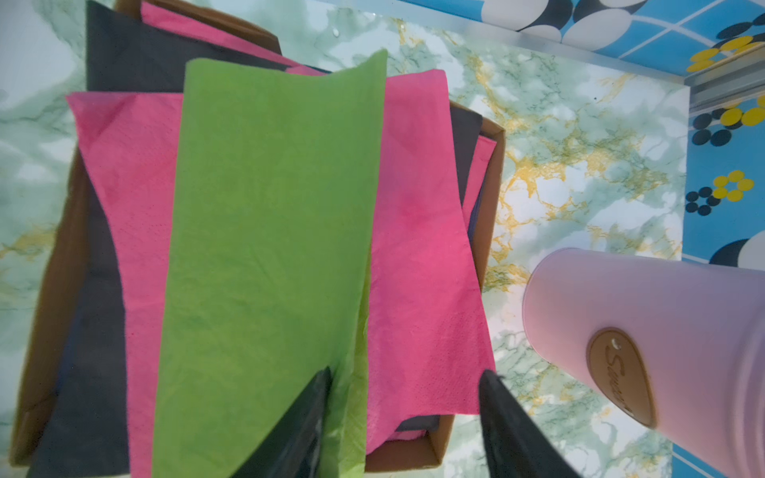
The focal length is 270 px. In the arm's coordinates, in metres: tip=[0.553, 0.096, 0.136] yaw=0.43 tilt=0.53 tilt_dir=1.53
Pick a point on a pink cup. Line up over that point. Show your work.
Pink cup: pixel (689, 311)
Going straight down, the gripper lands at: (371, 323)
Offset right in the image ≈ 0.154 m
Offset up in the image ≈ 0.011 m
Image right, in the arm's axes = (cos(yaw), sin(yaw)) = (cos(0.43), sin(0.43)) = (0.909, 0.417)
Image up, in the arm's axes = (-sin(yaw), cos(yaw)) = (-0.417, 0.909)
Move = offset right × image right + offset up × image up = 0.154 × (0.909, 0.417) + 0.011 × (-0.417, 0.909) = (0.135, 0.074) m
Target = tip + move = (0.553, 0.096) + (0.135, 0.074) = (0.688, 0.170) m
Length of the move = √(0.135² + 0.074²) = 0.154 m
Lined up already (within 0.02 m)? 0.154 ≥ 0.02, so no
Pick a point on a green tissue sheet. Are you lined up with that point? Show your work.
Green tissue sheet: pixel (267, 302)
Going straight down, the gripper lands at: (371, 323)
Offset right in the image ≈ -0.049 m
Offset up in the image ≈ 0.023 m
Image right, in the arm's axes = (cos(yaw), sin(yaw)) = (cos(0.43), sin(0.43)) = (0.909, 0.417)
Image up, in the arm's axes = (-sin(yaw), cos(yaw)) = (-0.417, 0.909)
Move = offset right × image right + offset up × image up = -0.049 × (0.909, 0.417) + 0.023 × (-0.417, 0.909) = (-0.054, 0.000) m
Target = tip + move = (0.553, 0.096) + (-0.054, 0.000) = (0.499, 0.096) m
Length of the move = √((-0.054)² + 0.000²) = 0.054 m
Lined up (within 0.02 m)? 0.054 ≥ 0.02, so no
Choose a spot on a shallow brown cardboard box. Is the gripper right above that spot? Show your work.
Shallow brown cardboard box: pixel (418, 453)
Going straight down, the gripper lands at: (371, 323)
Offset right in the image ≈ 0.029 m
Offset up in the image ≈ -0.080 m
Image right, in the arm's axes = (cos(yaw), sin(yaw)) = (cos(0.43), sin(0.43)) = (0.909, 0.417)
Image up, in the arm's axes = (-sin(yaw), cos(yaw)) = (-0.417, 0.909)
Move = offset right × image right + offset up × image up = 0.029 × (0.909, 0.417) + (-0.080) × (-0.417, 0.909) = (0.060, -0.061) m
Target = tip + move = (0.553, 0.096) + (0.060, -0.061) = (0.613, 0.035) m
Length of the move = √(0.060² + (-0.061)²) = 0.086 m
Lined up (within 0.02 m)? 0.086 ≥ 0.02, so no
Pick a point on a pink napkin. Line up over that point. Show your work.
Pink napkin: pixel (484, 146)
Going straight down, the gripper lands at: (371, 323)
Offset right in the image ≈ 0.072 m
Offset up in the image ≈ 0.102 m
Image right, in the arm's axes = (cos(yaw), sin(yaw)) = (cos(0.43), sin(0.43)) = (0.909, 0.417)
Image up, in the arm's axes = (-sin(yaw), cos(yaw)) = (-0.417, 0.909)
Move = offset right × image right + offset up × image up = 0.072 × (0.909, 0.417) + 0.102 × (-0.417, 0.909) = (0.023, 0.123) m
Target = tip + move = (0.553, 0.096) + (0.023, 0.123) = (0.576, 0.219) m
Length of the move = √(0.023² + 0.123²) = 0.125 m
Lined up already (within 0.02 m)? 0.125 ≥ 0.02, so no
